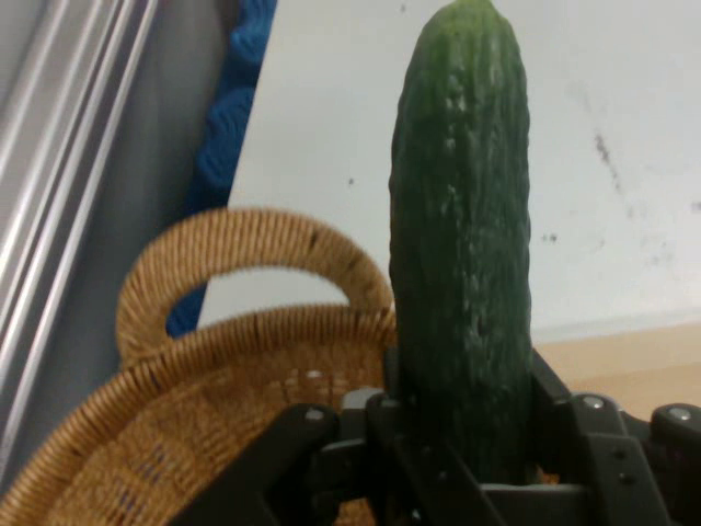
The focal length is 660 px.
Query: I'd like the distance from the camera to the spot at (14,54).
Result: About 0.529 m.
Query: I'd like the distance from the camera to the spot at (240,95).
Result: About 0.674 m.
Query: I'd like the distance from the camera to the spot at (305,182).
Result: About 0.412 m.
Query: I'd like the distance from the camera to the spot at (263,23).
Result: About 0.708 m.
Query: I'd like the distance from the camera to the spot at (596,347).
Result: About 0.339 m.
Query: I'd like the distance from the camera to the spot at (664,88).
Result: About 0.409 m.
